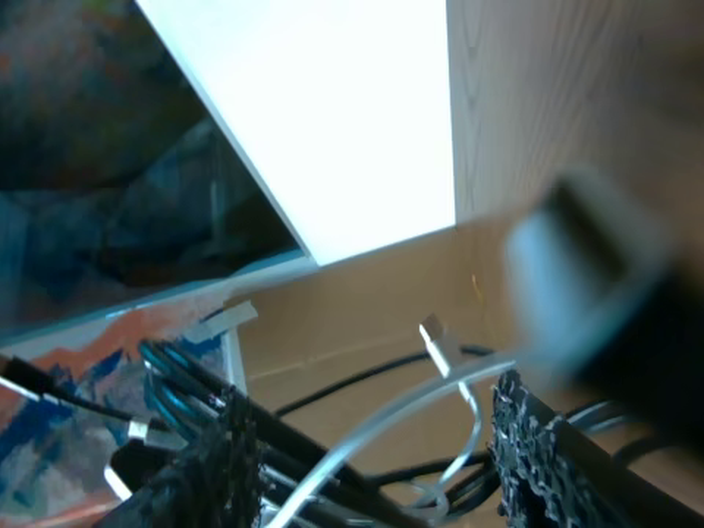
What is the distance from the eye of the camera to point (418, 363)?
1006mm

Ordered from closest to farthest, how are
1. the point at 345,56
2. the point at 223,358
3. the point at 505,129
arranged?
the point at 505,129
the point at 345,56
the point at 223,358

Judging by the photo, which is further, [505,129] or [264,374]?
[264,374]

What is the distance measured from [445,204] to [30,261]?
1.204 meters

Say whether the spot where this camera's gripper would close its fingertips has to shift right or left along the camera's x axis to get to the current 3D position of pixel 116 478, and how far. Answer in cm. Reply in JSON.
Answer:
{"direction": "left", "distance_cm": 11.9}

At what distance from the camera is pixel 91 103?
1250 mm

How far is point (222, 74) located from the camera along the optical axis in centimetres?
66.1

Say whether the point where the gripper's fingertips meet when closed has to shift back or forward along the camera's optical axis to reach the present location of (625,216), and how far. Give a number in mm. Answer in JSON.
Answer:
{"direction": "forward", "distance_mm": 222}

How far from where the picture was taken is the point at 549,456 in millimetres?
73

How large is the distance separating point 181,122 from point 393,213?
26.94 inches

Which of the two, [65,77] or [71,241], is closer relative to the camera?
[65,77]

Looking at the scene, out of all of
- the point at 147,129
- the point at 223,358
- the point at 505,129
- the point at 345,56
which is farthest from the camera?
the point at 147,129

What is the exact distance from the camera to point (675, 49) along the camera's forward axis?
0.225m

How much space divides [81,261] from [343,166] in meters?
0.873

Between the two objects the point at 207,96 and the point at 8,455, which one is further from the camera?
the point at 8,455

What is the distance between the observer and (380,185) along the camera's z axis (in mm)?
950

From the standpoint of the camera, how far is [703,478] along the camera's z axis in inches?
12.41

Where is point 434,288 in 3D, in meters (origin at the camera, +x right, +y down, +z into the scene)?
(0.189, 0.054, 1.079)

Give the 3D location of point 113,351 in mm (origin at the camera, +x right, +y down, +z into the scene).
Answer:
(-605, 222, 1215)

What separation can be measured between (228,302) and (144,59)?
64.0cm

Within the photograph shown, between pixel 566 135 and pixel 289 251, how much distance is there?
2.921 feet

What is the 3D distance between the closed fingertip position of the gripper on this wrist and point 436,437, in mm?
907

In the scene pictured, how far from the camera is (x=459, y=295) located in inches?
41.70

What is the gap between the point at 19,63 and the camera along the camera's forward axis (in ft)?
3.737

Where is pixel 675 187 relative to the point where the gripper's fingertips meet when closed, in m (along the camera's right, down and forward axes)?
(0.176, -0.077, 0.161)

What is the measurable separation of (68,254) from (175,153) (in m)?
0.421

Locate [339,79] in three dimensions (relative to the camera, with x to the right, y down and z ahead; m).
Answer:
(-0.018, -0.271, 0.697)
